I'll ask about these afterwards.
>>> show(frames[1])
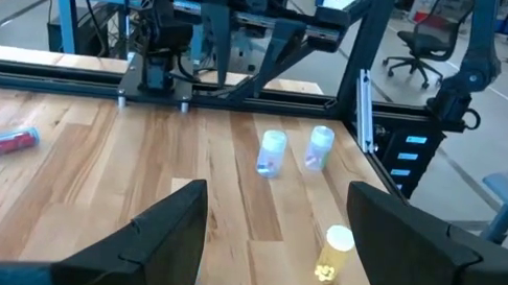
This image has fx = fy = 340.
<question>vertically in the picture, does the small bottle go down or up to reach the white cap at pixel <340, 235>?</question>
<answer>down</answer>
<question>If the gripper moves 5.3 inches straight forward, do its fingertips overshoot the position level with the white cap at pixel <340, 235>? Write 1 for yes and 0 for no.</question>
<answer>0</answer>
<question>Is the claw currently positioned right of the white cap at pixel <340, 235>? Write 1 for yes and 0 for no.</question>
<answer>0</answer>
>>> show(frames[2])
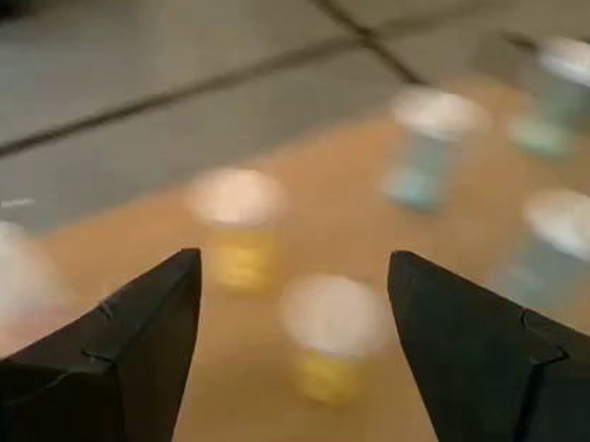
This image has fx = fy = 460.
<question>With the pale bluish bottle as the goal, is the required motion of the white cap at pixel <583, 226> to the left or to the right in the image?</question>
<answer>left</answer>
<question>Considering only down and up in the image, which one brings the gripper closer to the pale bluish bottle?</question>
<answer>up</answer>
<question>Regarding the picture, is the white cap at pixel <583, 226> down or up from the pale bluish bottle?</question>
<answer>down</answer>
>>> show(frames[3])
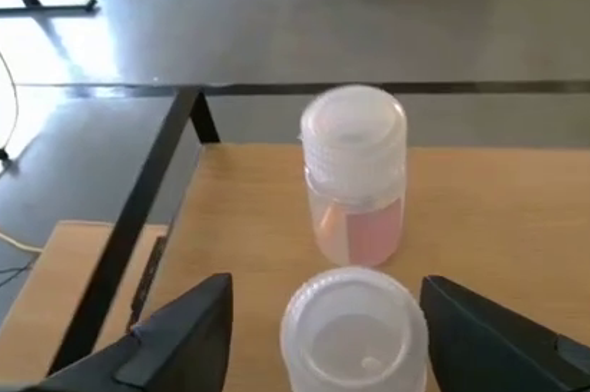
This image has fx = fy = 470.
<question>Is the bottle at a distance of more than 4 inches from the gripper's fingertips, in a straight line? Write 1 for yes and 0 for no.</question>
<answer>0</answer>
